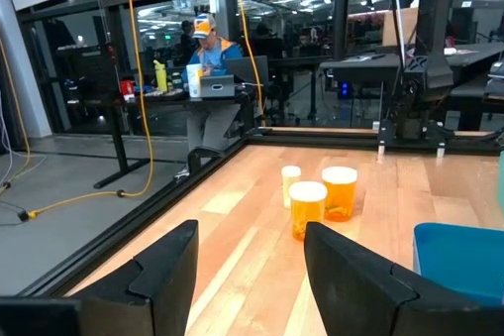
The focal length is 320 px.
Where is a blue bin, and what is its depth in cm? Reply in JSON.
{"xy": [466, 257], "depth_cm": 29.3}
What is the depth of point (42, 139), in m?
4.714
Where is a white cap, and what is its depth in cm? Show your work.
Location: (337, 174)
Edges: (322, 175), (356, 175)
Apparent size = 356 - 322 = 34 px
Real size: about 4.5 cm
Depth = focal length * real size / apparent size = 320 * 4.5 / 34 = 42.4 cm
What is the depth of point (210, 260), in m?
0.385
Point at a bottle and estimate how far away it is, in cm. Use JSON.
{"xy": [160, 72], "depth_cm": 238.9}
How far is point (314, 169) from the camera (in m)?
0.625
